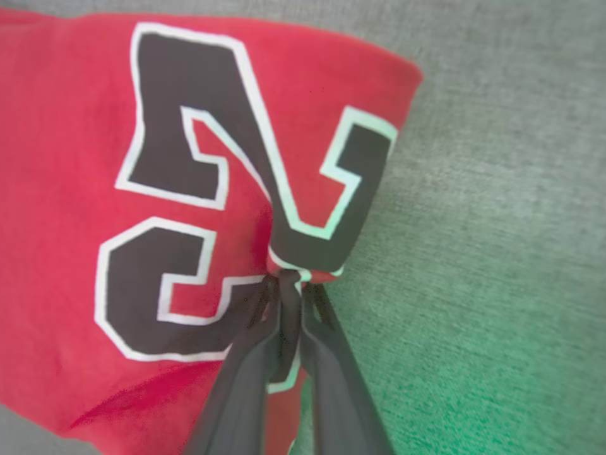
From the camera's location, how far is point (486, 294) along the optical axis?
0.280 ft

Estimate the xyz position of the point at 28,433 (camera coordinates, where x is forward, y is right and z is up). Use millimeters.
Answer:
(149, -143, -108)

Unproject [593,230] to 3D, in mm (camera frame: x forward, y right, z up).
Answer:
(80, 73, -1)

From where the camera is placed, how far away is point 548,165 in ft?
0.267

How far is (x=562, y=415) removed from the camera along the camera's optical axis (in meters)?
0.083

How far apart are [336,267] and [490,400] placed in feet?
0.188

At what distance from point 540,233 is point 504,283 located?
1.6 centimetres

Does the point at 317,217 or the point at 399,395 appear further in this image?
the point at 399,395

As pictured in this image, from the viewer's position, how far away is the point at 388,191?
3.53 inches

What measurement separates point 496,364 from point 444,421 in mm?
22

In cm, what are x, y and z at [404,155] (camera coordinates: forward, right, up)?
(8.8, 2.8, 2.0)

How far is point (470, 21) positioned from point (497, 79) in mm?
18

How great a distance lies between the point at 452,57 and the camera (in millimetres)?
86

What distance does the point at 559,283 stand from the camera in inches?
3.22

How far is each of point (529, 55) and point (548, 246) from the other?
0.050 meters

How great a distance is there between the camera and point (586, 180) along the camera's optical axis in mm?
80

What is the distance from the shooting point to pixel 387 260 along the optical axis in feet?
0.297

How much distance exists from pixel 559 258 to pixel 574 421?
0.145 ft

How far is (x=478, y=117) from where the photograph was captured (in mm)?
84

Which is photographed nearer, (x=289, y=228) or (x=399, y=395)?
(x=289, y=228)
